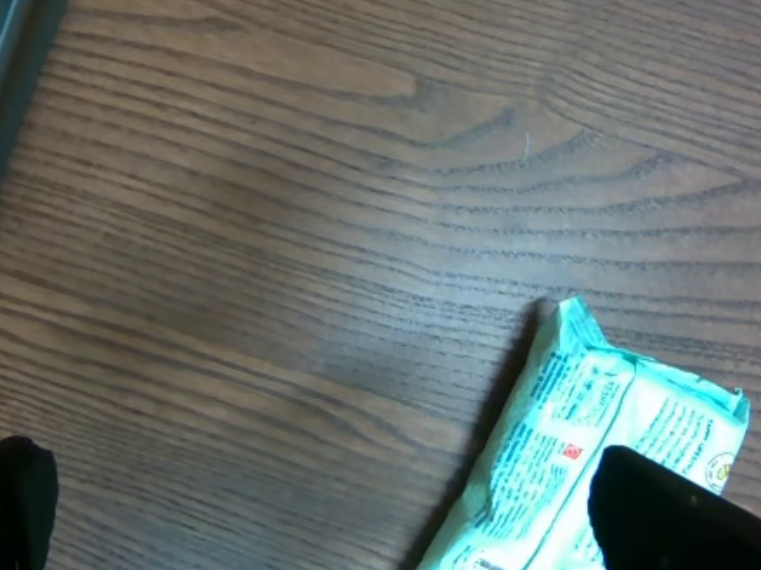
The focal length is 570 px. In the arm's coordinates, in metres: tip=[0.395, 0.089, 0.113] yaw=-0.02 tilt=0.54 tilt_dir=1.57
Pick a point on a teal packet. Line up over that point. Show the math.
Teal packet: at (598, 399)
Spot straight below the gripper: (319, 386)
Gap right in the picture: about 0.091 m
Gap up in the picture: about 0.000 m
Picture right, in the arm's axes = (cos(yaw), sin(yaw)) = (cos(-0.02), sin(-0.02)) = (1.000, -0.020)
Picture up, in the arm's axes = (-sin(yaw), cos(yaw)) = (0.020, 1.000)
Move = gap right * picture right + gap up * picture up = 0.091 * (1.000, -0.020) + 0.000 * (0.020, 1.000) = (0.091, -0.002) m
New position = tip + move = (0.395, 0.089) + (0.091, -0.002) = (0.486, 0.087) m
Length of the move = sqrt(0.091^2 + (-0.002)^2) = 0.091 m
Lined up already (within 0.02 m)? 0.091 >= 0.02, so no
